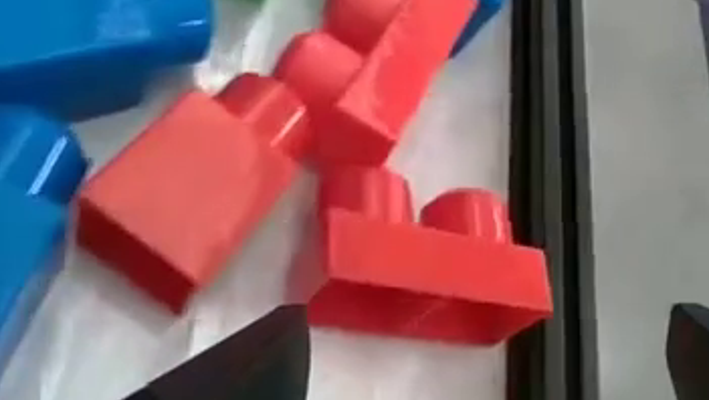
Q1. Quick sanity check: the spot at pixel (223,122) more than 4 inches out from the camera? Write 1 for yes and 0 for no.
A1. 1

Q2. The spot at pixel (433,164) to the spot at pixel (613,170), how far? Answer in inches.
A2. It's about 54.8 inches.

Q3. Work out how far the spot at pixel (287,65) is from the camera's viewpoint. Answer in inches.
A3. I'd say 7.3 inches.

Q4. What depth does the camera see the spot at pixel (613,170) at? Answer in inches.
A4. 58.3 inches, roughly.

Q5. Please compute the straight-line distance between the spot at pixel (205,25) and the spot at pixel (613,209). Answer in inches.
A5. Around 55.2 inches.

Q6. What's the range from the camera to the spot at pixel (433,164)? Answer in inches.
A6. Approximately 8.6 inches.

